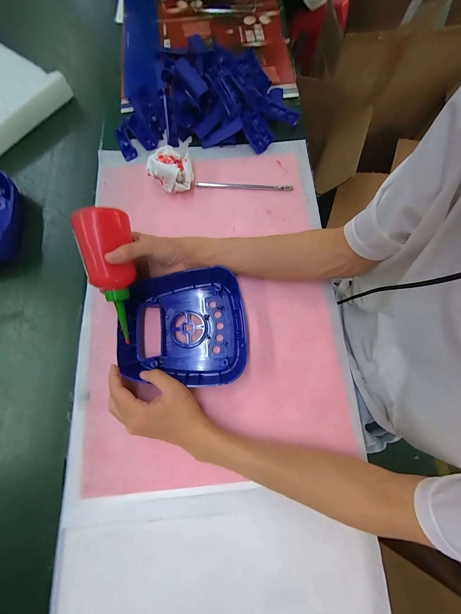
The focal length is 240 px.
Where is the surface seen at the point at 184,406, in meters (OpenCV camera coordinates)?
(-0.057, 0.123, 0.294)

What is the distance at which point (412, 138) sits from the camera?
1.031 metres

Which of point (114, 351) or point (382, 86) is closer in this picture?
point (114, 351)

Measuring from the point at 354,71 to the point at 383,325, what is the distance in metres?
1.003

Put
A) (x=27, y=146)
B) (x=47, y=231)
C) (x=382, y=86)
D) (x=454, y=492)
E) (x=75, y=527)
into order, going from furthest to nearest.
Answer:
(x=382, y=86)
(x=27, y=146)
(x=47, y=231)
(x=75, y=527)
(x=454, y=492)

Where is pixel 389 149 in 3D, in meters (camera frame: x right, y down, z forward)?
(0.708, -0.700, 1.067)

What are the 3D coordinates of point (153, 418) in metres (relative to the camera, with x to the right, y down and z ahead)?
(-0.091, 0.131, 0.281)

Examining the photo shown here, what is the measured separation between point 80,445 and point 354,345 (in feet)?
1.519

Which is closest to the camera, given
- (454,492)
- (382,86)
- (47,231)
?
(454,492)

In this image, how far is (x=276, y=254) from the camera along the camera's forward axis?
35.5cm

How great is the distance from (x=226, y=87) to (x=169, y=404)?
0.565 meters

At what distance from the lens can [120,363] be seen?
0.324 m

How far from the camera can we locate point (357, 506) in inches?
10.15

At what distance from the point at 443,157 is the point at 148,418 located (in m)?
0.394

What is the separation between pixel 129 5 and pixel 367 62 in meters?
0.795

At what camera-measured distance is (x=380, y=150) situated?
106.0 cm

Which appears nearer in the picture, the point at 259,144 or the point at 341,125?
the point at 259,144

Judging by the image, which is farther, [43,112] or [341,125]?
[341,125]

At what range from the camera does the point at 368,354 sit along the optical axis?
421 millimetres

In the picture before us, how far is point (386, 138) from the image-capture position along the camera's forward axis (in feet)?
3.355

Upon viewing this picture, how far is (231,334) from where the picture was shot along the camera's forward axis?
36.4 cm

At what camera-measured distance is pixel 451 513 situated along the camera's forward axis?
8.21 inches

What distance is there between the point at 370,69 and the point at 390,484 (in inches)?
49.97
